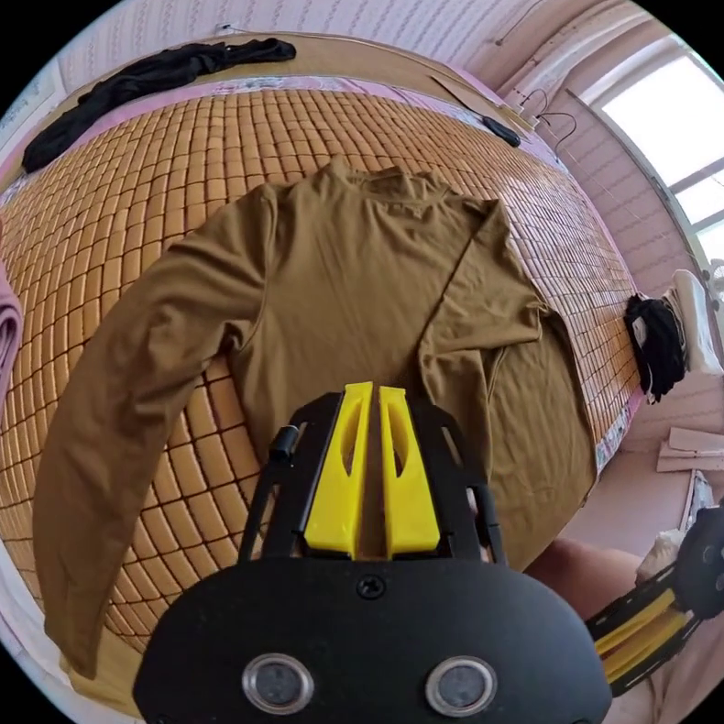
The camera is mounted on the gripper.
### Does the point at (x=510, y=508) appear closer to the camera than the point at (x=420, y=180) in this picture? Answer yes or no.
yes

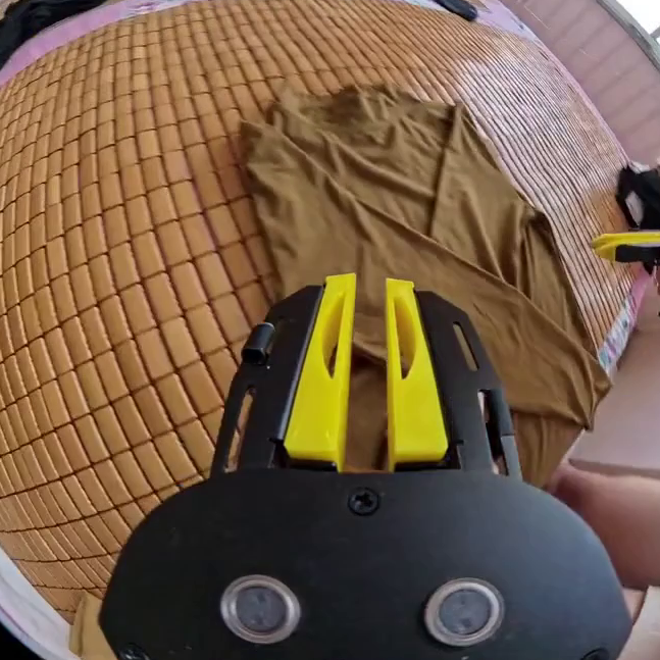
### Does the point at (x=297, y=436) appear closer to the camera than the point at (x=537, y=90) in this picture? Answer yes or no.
yes

